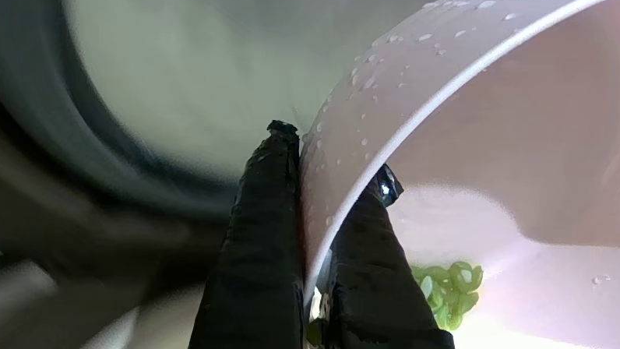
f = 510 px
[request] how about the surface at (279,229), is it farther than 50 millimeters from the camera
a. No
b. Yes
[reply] b
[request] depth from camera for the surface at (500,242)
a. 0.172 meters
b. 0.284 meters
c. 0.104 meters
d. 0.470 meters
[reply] a
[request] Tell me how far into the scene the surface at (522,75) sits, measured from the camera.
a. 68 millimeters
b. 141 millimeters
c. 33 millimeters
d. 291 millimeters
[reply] b
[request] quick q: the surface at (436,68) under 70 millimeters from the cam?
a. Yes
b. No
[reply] b
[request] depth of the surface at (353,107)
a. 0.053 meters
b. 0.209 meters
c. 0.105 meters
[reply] c
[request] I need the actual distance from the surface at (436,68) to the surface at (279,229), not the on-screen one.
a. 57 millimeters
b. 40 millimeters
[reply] b
